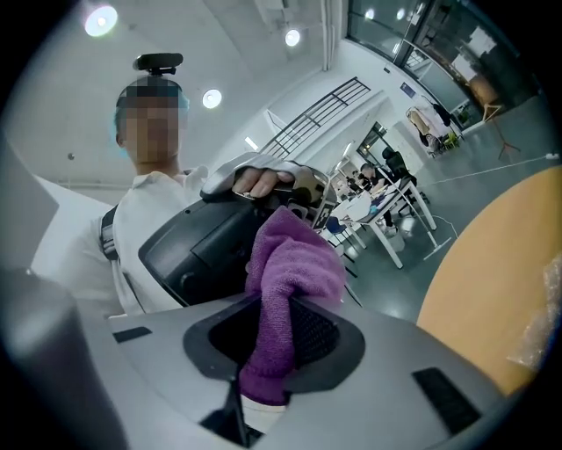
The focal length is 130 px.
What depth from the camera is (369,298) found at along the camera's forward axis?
4.104ft

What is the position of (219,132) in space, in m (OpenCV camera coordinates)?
(-1.852, -3.070, 3.528)

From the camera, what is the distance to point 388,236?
145.6cm

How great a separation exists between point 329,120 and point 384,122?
2817 millimetres

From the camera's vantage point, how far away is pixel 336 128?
9.587ft

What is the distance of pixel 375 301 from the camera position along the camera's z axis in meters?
1.149

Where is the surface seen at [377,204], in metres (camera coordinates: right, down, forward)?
(1.123, -0.262, 1.277)

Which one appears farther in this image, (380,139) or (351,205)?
(380,139)

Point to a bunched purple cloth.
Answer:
[294, 272]

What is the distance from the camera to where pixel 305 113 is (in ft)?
10.873

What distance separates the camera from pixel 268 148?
406.2cm

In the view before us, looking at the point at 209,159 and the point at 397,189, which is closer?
the point at 397,189

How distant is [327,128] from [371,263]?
3389mm

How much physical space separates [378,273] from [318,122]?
411.4 cm

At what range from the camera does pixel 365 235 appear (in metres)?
2.618

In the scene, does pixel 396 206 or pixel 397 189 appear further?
pixel 396 206

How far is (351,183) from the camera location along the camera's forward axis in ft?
9.056

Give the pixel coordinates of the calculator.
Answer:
(203, 246)

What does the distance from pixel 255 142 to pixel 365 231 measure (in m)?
4.408
